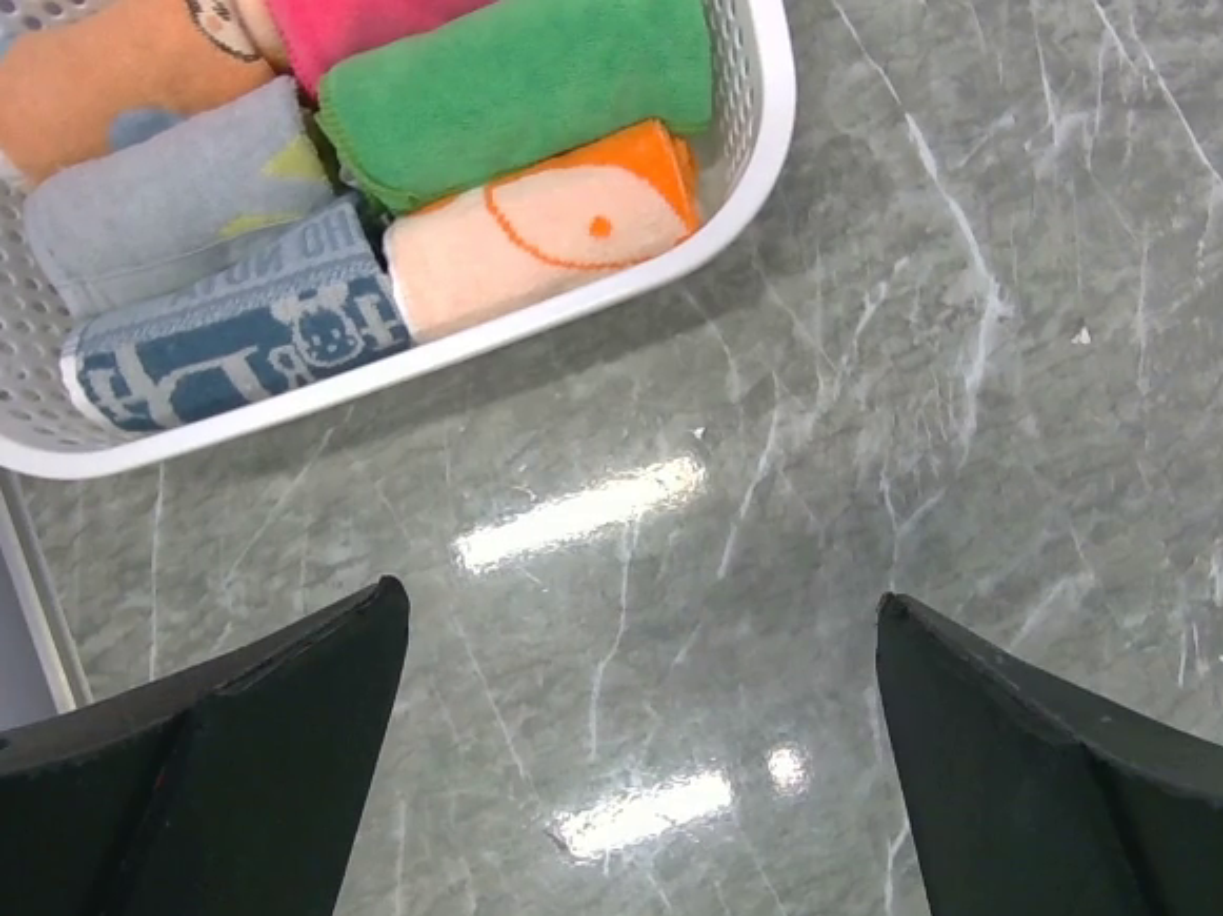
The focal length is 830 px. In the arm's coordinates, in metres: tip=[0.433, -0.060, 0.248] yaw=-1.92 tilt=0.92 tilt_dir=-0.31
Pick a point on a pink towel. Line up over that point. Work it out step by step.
Pink towel: at (325, 32)
Spot straight below the gripper: (686, 569)
Offset right in the picture ~ -0.143 m
Offset up in the picture ~ 0.213 m
Picture right, in the arm's axes = (cos(yaw), sin(yaw)) = (cos(-1.92), sin(-1.92)) = (-0.342, -0.940)
Picture up, in the arm's axes = (-sin(yaw), cos(yaw)) = (0.940, -0.342)
Move = offset right * picture right + offset up * picture up = -0.143 * (-0.342, -0.940) + 0.213 * (0.940, -0.342) = (0.249, 0.062) m
New position = tip + move = (0.433, -0.060) + (0.249, 0.062) = (0.682, 0.002) m
Length of the move = sqrt(0.249**2 + 0.062**2) = 0.257 m
Lined up before the move (within 0.02 m)? 0.257 >= 0.02, so no
